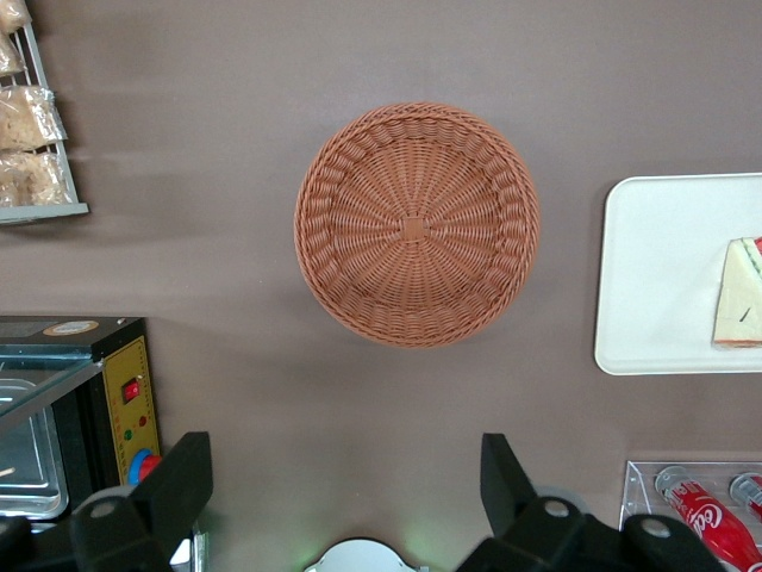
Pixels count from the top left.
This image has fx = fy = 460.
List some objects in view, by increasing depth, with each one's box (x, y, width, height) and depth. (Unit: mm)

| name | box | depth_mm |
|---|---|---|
| black toaster oven | [0, 316, 161, 207] | 538 |
| plastic-wrapped bread | [0, 86, 65, 64] | 556 |
| red Coca-Cola bottle | [655, 466, 107, 106] | 559 |
| gray wire rack | [0, 24, 89, 200] | 564 |
| plastic-wrapped bread | [0, 162, 26, 47] | 579 |
| plastic-wrapped bread | [0, 153, 73, 53] | 580 |
| round wicker basket | [295, 102, 244, 245] | 593 |
| white rectangular tray | [595, 173, 167, 202] | 594 |

